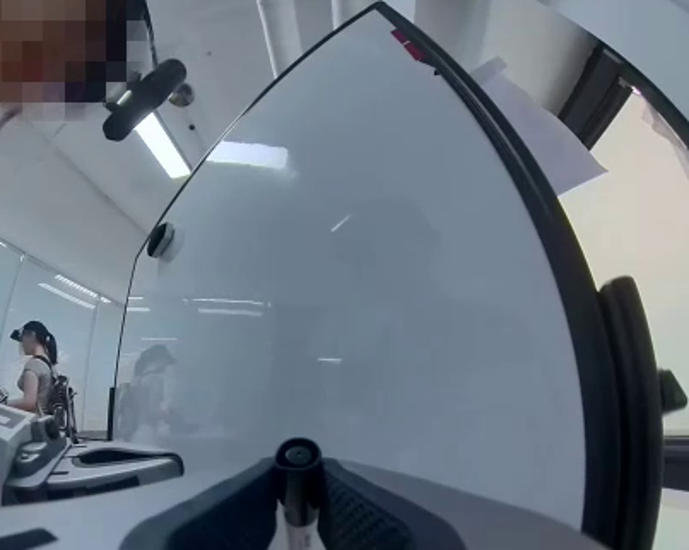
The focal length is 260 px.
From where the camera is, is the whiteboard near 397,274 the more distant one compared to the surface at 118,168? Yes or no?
No

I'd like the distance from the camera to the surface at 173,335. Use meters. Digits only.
0.405

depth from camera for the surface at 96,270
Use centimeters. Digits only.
224.9

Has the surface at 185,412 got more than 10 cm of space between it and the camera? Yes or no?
Yes

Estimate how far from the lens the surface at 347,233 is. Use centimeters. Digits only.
23.1

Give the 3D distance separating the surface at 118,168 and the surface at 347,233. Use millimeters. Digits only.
3281

